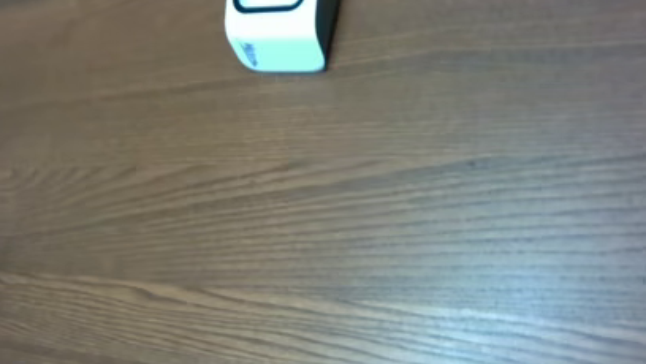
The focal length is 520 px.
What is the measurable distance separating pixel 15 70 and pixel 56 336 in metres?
0.373

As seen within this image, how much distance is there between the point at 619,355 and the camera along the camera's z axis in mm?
342

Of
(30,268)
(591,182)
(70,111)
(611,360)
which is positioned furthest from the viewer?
(70,111)

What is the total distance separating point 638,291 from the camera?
1.153 ft

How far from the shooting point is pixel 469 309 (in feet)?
1.245

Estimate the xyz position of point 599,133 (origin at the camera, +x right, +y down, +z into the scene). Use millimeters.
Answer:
(203, -35, 396)

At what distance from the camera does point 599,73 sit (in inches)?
16.25

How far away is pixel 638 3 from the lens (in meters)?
0.423

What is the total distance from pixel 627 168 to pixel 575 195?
3.9 centimetres

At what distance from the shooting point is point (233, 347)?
42.5cm

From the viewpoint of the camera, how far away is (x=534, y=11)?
0.449 metres

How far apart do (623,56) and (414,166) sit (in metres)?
0.175

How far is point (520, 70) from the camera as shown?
434mm

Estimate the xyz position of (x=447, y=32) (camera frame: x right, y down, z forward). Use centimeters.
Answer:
(10.7, -13.0, 46.8)

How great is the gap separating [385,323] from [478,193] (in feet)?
0.406

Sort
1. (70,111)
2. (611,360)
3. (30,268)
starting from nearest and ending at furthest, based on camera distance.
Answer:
(611,360), (30,268), (70,111)

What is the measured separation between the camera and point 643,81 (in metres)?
0.401

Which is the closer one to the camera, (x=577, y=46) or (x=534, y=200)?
(x=534, y=200)

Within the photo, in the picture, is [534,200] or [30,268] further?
[30,268]

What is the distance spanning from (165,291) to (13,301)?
0.195 meters

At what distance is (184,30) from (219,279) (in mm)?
292

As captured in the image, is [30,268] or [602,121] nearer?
[602,121]

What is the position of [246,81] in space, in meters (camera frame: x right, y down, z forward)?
(-0.079, -0.101, 0.522)
